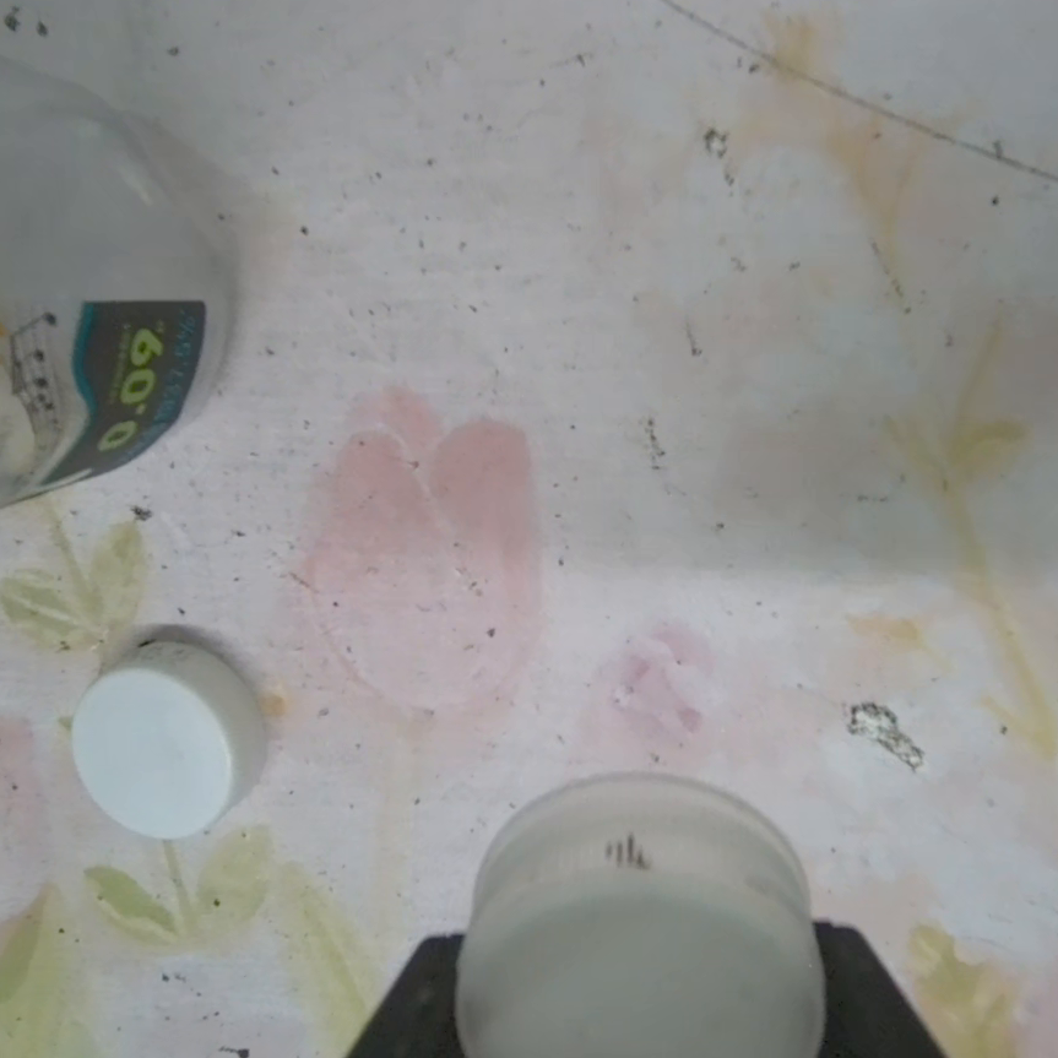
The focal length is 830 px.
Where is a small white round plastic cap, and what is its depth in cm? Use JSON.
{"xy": [638, 972], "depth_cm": 8.2}
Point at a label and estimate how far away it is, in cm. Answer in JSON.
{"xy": [131, 354], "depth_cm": 14.1}
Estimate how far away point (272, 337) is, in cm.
17.2
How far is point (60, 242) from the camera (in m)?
0.13
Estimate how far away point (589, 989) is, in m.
0.08
